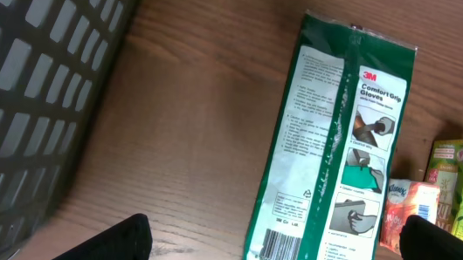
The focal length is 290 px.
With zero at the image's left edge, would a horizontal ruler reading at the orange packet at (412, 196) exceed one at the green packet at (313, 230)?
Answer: yes
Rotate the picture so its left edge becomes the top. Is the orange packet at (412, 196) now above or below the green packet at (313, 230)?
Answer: below
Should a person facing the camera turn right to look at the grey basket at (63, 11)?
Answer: yes
